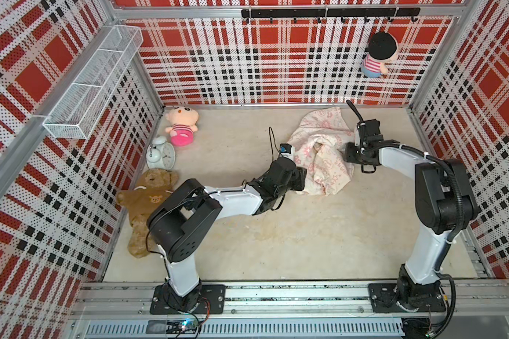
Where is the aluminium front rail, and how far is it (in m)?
(258, 313), 0.741 m
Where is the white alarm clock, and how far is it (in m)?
(161, 153), 0.945 m
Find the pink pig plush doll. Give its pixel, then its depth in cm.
(184, 120), 111.1 cm
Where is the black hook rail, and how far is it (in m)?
(342, 13), 0.890 m
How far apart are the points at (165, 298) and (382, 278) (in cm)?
63.5
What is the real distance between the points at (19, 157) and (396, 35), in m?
1.13
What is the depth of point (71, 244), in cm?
74.1
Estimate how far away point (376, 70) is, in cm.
101.2
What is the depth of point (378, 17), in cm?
96.1
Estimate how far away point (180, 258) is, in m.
0.48
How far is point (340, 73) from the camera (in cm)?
116.5
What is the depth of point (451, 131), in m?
1.02
